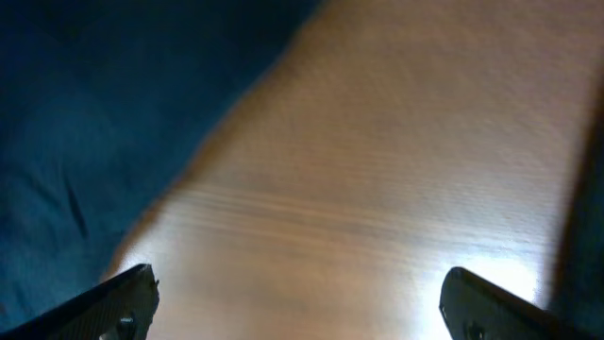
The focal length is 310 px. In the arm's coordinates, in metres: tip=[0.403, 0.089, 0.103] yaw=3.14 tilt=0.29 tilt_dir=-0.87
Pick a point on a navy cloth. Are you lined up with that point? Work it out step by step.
Navy cloth: pixel (126, 71)
Spot straight below the gripper: (333, 186)
Gap right in the image ≈ -0.148 m
Gap up in the image ≈ 0.077 m
Image right, in the arm's axes = (cos(yaw), sin(yaw)) = (cos(3.14), sin(3.14)) = (-1.000, 0.002)
Image up, in the arm's axes = (-sin(yaw), cos(yaw)) = (-0.002, -1.000)
Move = gap right × image right + gap up × image up = -0.148 × (-1.000, 0.002) + 0.077 × (-0.002, -1.000) = (0.148, -0.077) m
New position = tip + move = (0.403, 0.089) + (0.148, -0.077) = (0.551, 0.012) m
Length of the move = √(0.148² + (-0.077)²) = 0.167 m
Lined up (within 0.02 m)? 0.167 ≥ 0.02, so no
